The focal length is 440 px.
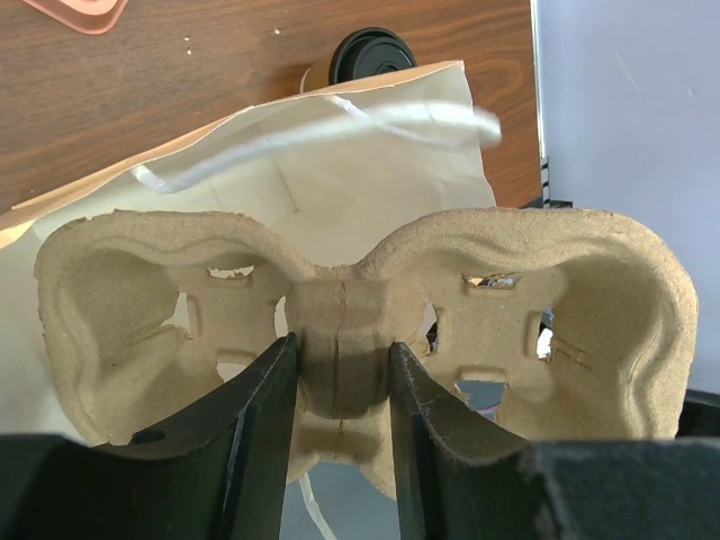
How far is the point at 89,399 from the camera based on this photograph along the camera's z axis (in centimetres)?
14.7

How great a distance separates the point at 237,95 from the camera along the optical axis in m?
0.397

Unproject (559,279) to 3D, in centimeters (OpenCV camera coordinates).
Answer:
(6.7, 0.2, 15.1)

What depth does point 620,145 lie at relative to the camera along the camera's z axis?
622 mm

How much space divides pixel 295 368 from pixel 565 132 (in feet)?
2.248

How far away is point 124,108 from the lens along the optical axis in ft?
1.149

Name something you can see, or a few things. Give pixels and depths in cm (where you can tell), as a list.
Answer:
- round black lid (371, 51): 34.9 cm
- brown paper bag (371, 169)
- moulded cardboard cup carrier (338, 293): 13.5 cm

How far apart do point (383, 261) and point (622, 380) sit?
0.273 ft

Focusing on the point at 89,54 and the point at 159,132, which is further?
the point at 159,132

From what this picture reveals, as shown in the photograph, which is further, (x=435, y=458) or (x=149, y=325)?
(x=149, y=325)

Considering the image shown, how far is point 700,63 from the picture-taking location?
1.681ft

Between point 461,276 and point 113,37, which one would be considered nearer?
point 461,276

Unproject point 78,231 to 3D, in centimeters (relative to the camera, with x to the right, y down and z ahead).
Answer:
(-8.9, -1.3, 13.4)

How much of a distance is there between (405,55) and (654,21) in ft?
1.249

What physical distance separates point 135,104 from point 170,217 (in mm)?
282

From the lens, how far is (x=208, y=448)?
0.061 m

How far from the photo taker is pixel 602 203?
678mm

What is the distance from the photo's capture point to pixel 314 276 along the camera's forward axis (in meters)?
0.135
